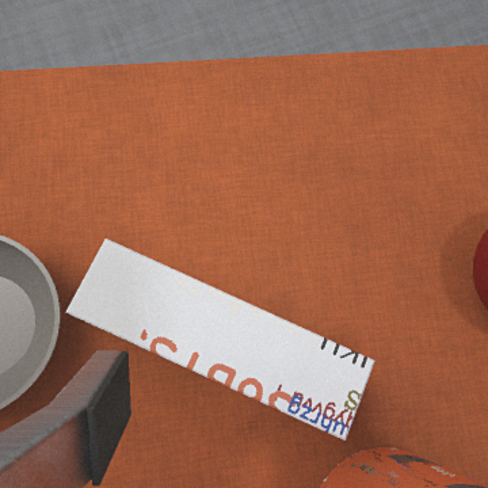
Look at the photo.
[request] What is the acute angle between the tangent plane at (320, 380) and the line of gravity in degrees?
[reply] About 90°
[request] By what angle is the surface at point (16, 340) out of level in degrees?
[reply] About 0°
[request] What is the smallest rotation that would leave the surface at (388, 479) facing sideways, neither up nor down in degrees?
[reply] About 0°
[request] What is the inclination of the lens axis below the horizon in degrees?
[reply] About 76°
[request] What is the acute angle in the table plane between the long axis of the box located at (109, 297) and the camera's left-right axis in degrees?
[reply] About 24°
